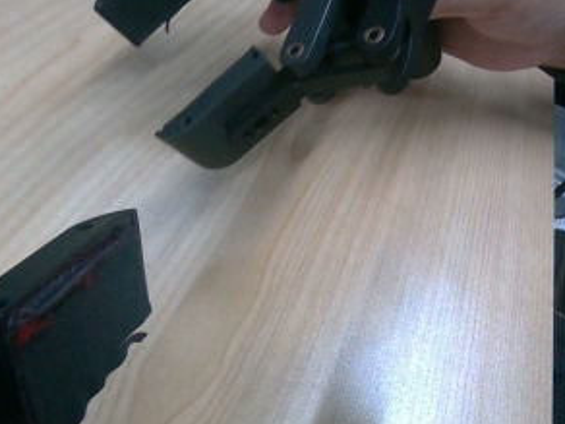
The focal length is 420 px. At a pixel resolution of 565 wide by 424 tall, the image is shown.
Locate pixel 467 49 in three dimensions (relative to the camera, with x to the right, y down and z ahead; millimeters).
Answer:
(89, -78, 196)

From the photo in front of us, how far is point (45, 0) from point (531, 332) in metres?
0.292

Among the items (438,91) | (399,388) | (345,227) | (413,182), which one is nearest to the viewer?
(399,388)

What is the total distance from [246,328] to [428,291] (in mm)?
74

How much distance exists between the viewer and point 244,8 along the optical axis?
0.267m

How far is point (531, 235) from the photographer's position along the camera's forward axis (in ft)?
0.628

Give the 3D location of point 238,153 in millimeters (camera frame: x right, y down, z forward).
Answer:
(-14, -19, 138)

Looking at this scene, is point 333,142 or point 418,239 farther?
point 333,142

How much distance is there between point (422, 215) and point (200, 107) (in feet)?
0.375

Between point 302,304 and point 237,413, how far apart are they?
0.043 m

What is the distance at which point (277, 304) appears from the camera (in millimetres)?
154

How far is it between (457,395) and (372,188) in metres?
0.094

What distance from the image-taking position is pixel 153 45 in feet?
0.759

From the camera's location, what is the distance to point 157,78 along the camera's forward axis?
217 mm

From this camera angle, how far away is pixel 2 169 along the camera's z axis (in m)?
0.172

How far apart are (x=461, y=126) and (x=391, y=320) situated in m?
0.130

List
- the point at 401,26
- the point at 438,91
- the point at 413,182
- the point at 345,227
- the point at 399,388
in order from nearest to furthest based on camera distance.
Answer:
the point at 401,26 → the point at 399,388 → the point at 345,227 → the point at 413,182 → the point at 438,91

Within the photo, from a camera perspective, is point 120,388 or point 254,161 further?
point 254,161

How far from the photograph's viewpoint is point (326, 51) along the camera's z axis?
12.0cm

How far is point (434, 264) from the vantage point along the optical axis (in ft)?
0.572

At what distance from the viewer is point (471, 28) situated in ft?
0.605

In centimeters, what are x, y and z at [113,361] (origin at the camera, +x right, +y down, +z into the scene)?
(-3.0, 2.7, 7.7)

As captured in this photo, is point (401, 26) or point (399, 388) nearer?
point (401, 26)
